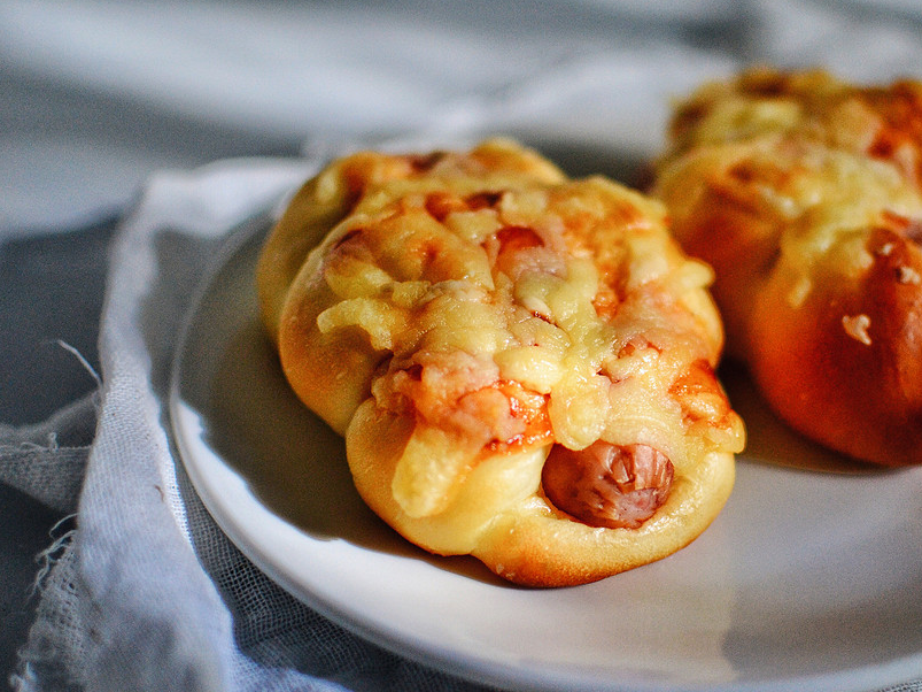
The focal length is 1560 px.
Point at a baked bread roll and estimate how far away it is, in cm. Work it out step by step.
Pixel: (506, 360)
Edge pixels: (294, 197), (711, 520)
Size in the image = √((711 − 294)² + (520 − 197)²) = 527 px
Actual size ≈ 9.5 cm
Depth = focal length × actual size ÷ size in the image = 1560 × 9.5 ÷ 527 = 28.1 cm
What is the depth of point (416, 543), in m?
0.273
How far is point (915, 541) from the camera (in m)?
0.292
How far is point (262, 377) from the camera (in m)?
0.308
